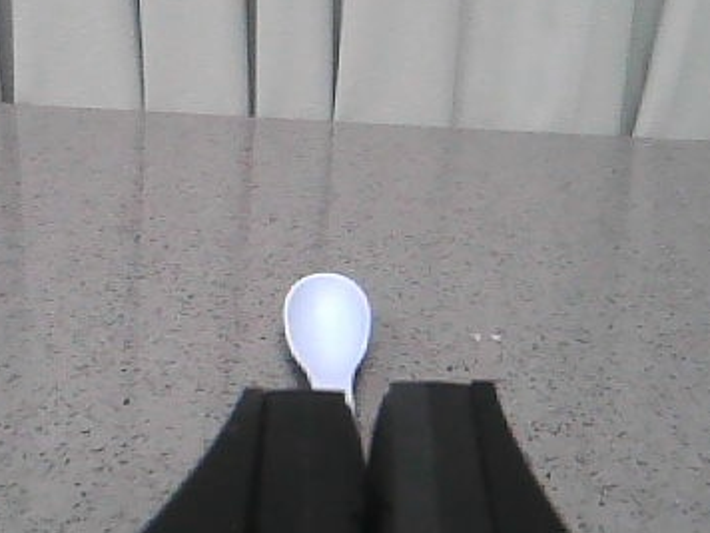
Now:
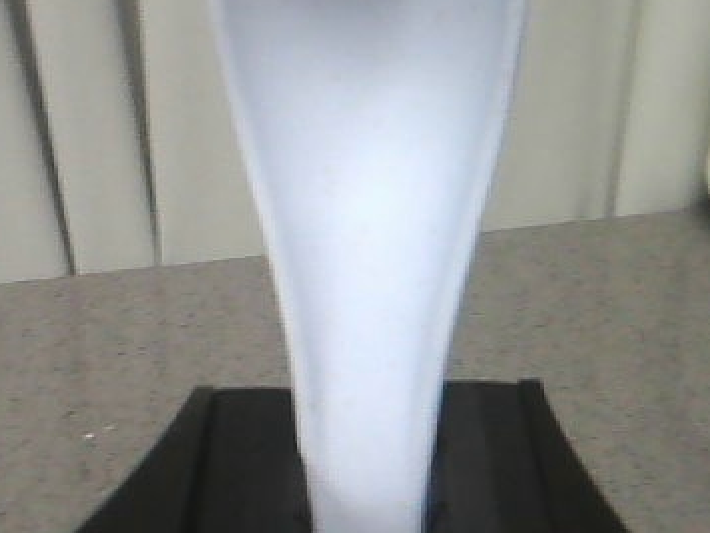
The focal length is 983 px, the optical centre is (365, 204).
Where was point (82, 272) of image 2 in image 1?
[261, 114]
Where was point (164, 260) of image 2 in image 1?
[339, 116]
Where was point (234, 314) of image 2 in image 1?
[404, 158]
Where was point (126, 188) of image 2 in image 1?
[315, 37]
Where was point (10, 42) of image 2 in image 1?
out of view
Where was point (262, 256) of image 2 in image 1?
[430, 129]
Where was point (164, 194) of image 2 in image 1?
[349, 48]
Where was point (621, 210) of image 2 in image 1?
out of view
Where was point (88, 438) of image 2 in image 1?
[267, 206]
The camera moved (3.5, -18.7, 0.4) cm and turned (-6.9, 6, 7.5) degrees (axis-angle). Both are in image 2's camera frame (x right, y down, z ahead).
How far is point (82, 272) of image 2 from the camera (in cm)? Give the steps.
In image 1: (261, 114)
Lens distortion: small
Without the rotation = (261, 114) rotated by (6.9, -6, -7.5) degrees = (133, 12)
Parallax in y = 12 − 272 = -260 px
Pixels from centre = 12 − 204 = -192 px
Depth = (focal length × move down − pixels from centre × move ahead) ÷ parallax = (983 × (-18.7) − (-192) × 0.4) ÷ (-260) = (-18382.1 − (-76.8)) ÷ (-260) = -18305.3 ÷ (-260) = 70.4 cm
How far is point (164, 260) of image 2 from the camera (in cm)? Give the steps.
In image 1: (339, 116)
Lens distortion: small
Without the rotation = (339, 116) rotated by (6.9, -6, -7.5) degrees = (215, 5)
Parallax in y = 5 − 260 = -255 px
Pixels from centre = 5 − 204 = -199 px
Depth = (focal length × move down − pixels from centre × move ahead) ÷ parallax = (983 × (-18.7) − (-199) × 0.4) ÷ (-255) = (-18382.1 − (-79.6)) ÷ (-255) = -18302.5 ÷ (-255) = 71.8 cm
